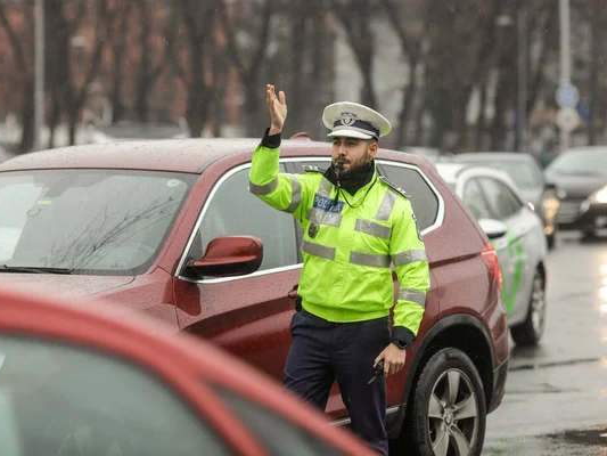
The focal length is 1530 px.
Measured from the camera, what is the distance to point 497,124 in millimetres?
52079

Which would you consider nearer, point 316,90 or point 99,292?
point 99,292

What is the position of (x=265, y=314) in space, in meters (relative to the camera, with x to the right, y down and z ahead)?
(-0.14, 0.32, 5.72)

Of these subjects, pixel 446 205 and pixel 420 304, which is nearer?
pixel 420 304

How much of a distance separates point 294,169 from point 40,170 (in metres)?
1.04

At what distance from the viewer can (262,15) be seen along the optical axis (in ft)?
162

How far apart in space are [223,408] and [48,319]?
0.92ft

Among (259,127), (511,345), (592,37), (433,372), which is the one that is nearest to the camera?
(433,372)

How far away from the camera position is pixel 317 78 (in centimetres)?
5666

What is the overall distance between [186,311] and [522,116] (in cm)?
5776

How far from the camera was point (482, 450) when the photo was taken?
7381 mm

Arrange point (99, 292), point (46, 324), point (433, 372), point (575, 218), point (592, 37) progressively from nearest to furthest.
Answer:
1. point (46, 324)
2. point (99, 292)
3. point (433, 372)
4. point (575, 218)
5. point (592, 37)

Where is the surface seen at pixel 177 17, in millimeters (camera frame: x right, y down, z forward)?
(-4762, -7915, 57468)

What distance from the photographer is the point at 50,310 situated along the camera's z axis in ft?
7.14

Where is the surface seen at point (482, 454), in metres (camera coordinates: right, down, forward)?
(0.87, 1.10, 7.45)

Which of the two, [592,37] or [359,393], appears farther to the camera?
[592,37]

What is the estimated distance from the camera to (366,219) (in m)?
5.40

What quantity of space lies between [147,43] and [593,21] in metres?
17.7

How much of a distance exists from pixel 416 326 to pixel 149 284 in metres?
0.94

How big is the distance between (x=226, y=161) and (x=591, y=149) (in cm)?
2219

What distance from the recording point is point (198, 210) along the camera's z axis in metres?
5.69

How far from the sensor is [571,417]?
28.1 feet

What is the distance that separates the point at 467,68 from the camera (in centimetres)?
5367
